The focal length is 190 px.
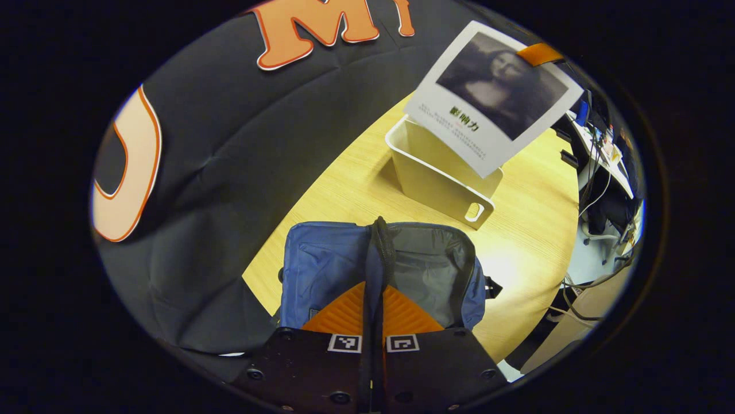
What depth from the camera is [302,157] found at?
0.415 meters

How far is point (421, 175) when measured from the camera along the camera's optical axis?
0.305 m

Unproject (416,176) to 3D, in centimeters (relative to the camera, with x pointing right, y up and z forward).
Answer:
(9.1, 6.9, 32.3)

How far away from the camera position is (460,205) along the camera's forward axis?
313 mm

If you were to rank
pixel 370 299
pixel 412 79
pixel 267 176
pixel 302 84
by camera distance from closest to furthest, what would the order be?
pixel 370 299 < pixel 302 84 < pixel 267 176 < pixel 412 79

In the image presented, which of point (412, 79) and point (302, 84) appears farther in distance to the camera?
point (412, 79)

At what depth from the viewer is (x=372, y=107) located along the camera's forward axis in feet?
1.641

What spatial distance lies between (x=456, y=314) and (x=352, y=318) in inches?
11.11

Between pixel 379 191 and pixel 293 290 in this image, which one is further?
pixel 379 191

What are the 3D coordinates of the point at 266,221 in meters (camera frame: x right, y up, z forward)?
(-0.266, -0.033, 0.440)

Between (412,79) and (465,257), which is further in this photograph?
(412,79)

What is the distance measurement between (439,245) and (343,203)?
0.267m

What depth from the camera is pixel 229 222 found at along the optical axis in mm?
332

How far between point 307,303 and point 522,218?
54.1 centimetres

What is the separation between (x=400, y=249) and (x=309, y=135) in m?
0.351

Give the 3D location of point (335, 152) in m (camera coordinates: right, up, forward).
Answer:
(-0.092, 0.192, 0.511)

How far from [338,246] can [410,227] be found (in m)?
0.155

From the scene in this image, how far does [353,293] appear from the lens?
118mm

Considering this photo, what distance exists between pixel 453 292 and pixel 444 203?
201 mm

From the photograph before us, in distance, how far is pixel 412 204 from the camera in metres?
0.427

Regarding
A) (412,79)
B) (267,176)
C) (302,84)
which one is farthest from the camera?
(412,79)

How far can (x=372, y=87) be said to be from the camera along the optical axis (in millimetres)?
427

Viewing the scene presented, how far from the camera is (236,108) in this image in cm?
20.3
